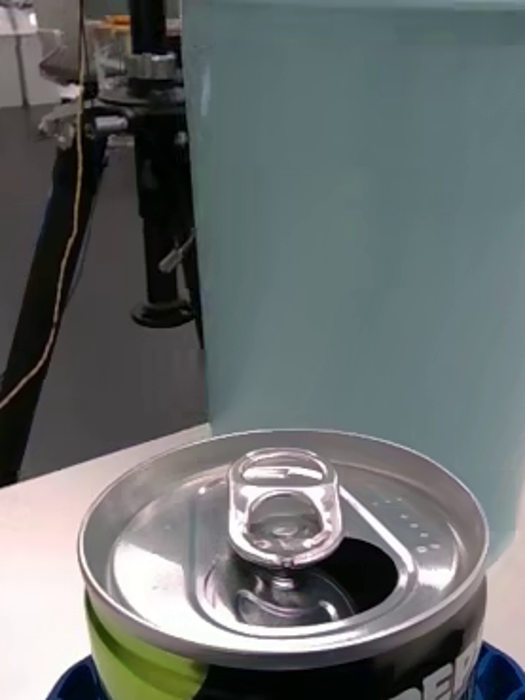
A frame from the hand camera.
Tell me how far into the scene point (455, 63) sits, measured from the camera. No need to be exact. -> 0.2 m from the camera.
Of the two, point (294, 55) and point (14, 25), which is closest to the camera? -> Point (294, 55) is closest.
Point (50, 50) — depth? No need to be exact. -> Around 5.1 m.
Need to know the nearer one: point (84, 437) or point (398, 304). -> Closer: point (398, 304)
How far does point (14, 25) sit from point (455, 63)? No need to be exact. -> Around 6.3 m, point to point.
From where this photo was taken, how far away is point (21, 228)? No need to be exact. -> Estimated at 3.6 m.
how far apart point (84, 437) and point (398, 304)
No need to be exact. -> I get 1.9 m.
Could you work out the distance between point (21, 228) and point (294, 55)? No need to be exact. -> ~3.6 m
